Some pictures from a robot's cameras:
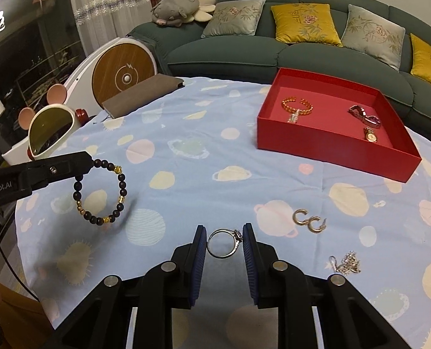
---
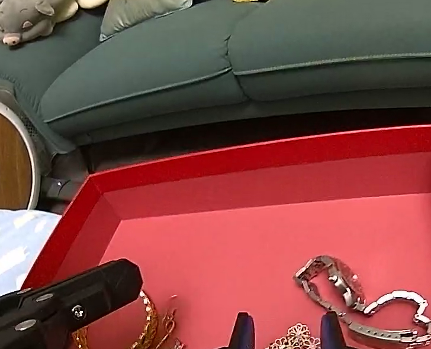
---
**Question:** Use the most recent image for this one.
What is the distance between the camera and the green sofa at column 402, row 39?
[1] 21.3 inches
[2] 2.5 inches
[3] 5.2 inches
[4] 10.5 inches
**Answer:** 1

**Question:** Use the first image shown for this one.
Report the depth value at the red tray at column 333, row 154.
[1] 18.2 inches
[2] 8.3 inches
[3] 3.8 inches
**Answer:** 2

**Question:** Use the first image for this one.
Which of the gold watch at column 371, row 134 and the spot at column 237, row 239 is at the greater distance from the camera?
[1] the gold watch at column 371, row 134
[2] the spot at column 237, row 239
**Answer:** 1

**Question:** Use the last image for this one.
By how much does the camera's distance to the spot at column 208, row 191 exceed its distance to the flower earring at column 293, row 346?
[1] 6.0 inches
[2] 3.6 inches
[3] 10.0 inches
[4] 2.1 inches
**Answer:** 2

